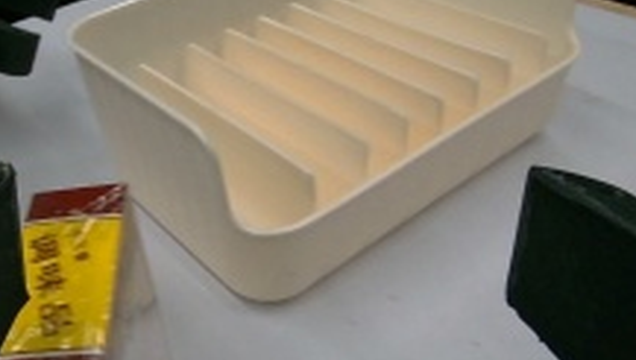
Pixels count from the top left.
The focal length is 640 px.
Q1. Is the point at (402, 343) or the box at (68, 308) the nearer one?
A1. the box at (68, 308)

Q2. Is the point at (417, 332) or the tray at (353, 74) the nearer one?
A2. the point at (417, 332)

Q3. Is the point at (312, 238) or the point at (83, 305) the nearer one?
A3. the point at (83, 305)

